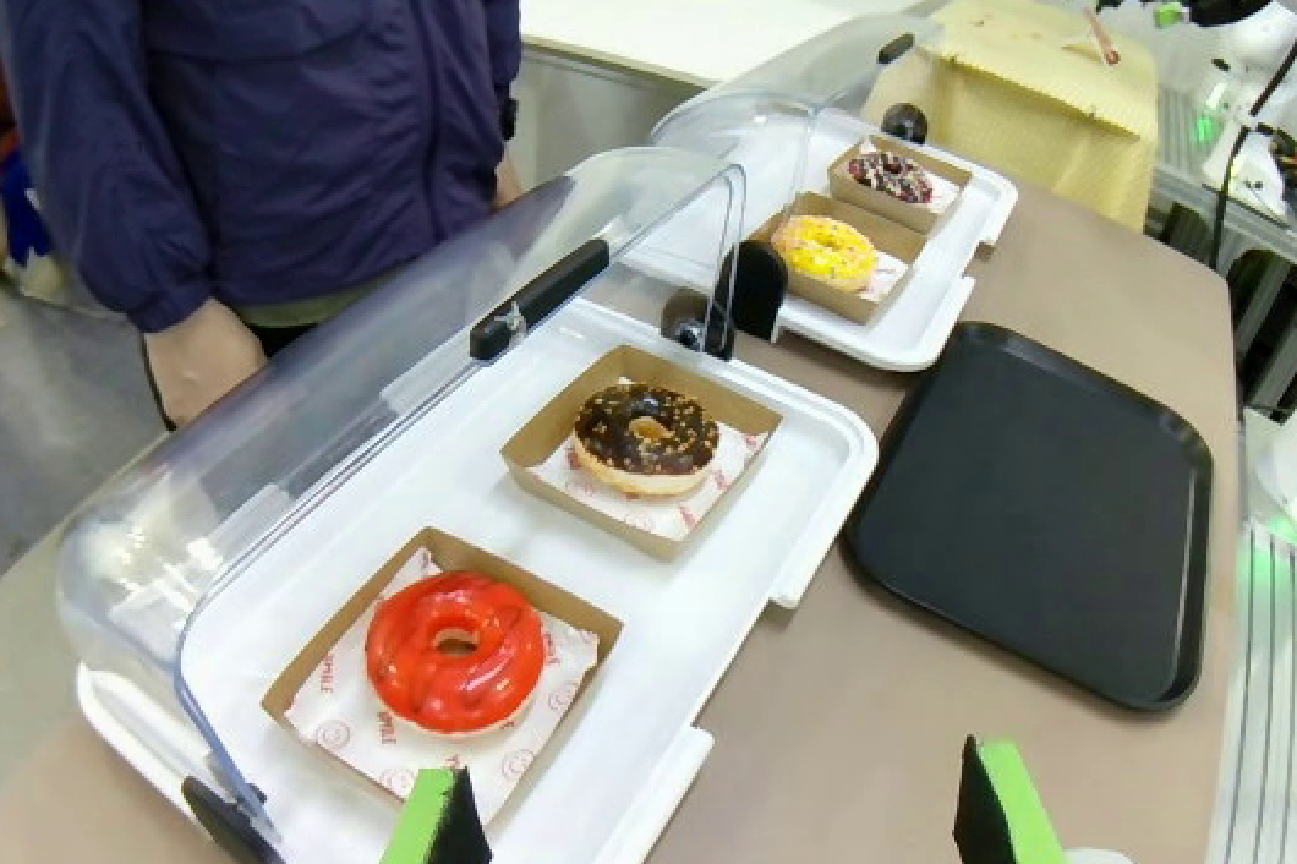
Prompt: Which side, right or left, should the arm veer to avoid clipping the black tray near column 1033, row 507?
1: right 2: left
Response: 2

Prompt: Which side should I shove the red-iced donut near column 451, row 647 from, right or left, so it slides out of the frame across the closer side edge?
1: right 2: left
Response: 1

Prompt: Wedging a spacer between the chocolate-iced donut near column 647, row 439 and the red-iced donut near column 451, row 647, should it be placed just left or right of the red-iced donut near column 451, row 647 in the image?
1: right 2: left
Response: 1

